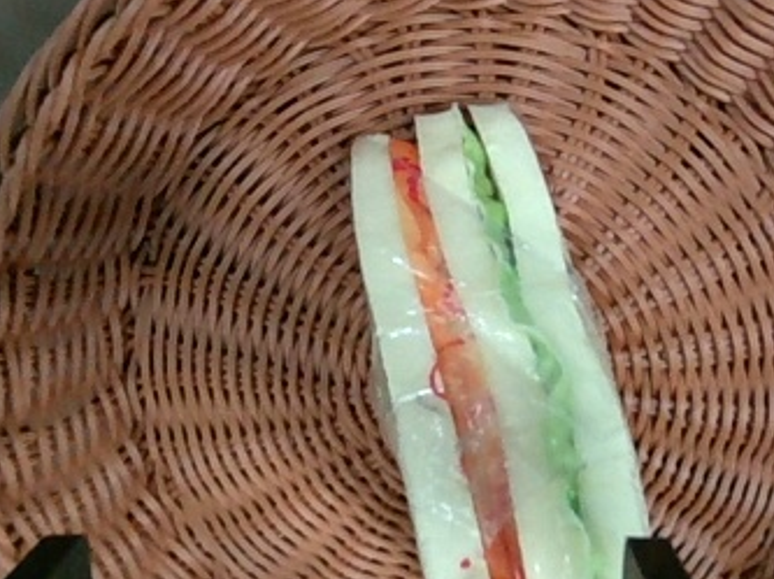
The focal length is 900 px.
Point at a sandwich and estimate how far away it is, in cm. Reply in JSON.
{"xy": [505, 424], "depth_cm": 19.3}
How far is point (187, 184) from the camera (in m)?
0.275
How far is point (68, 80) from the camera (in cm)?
22.6
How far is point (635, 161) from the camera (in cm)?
26.2
